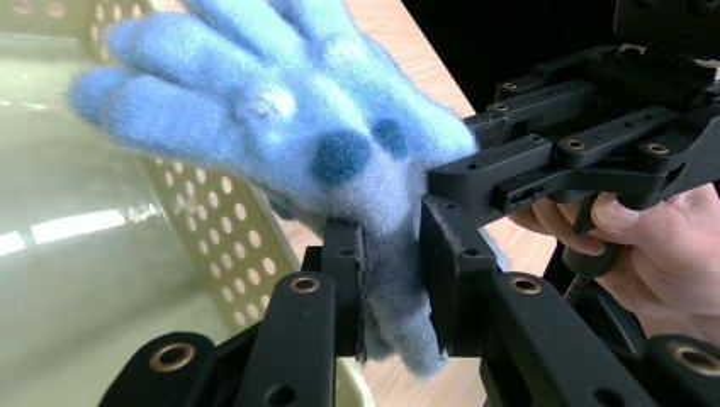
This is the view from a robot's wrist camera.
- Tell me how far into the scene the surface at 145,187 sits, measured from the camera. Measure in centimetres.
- The surface at 145,187 sits about 22.4 cm away.
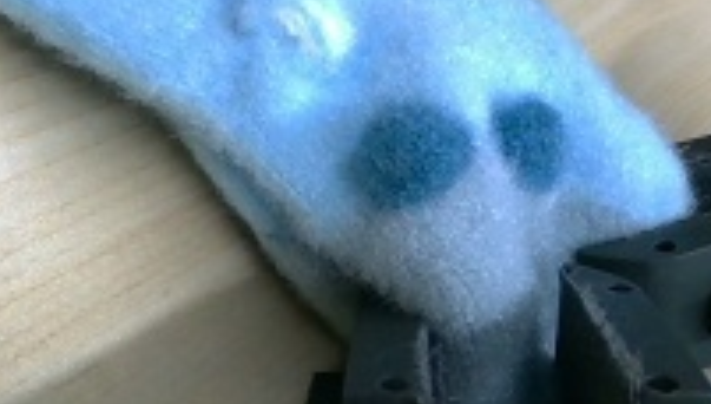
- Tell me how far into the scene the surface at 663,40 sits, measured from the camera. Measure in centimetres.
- The surface at 663,40 sits about 22.4 cm away.
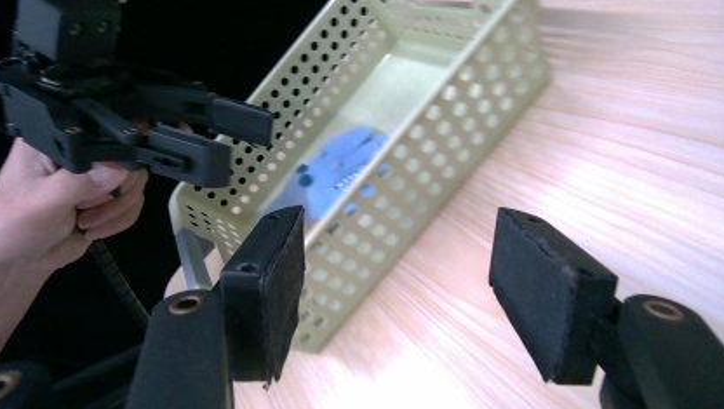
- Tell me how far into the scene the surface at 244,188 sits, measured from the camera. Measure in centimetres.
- The surface at 244,188 sits about 39.6 cm away.
